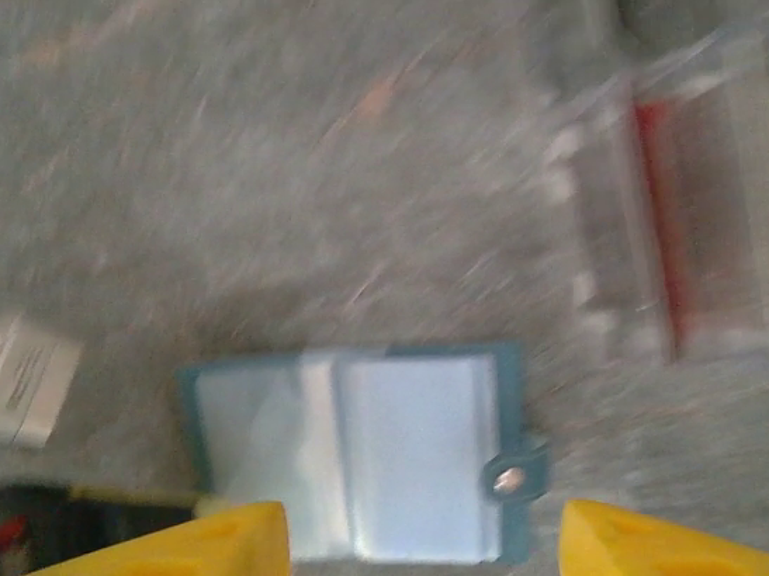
Regarding the picture, is the card holder @ (360,455) down or up from the red card @ (658,225)?

down

Hey, can you tell whether the gripper is left or right of the red card @ (658,225) in this picture?

left

Imagine someone sliding the card holder @ (360,455) over to the red card @ (658,225). Right or left, in the image?

right

If the gripper travels 61 mm the way it's pointing, do its fingertips stop short of the point level with the card holder @ (360,455)?

yes

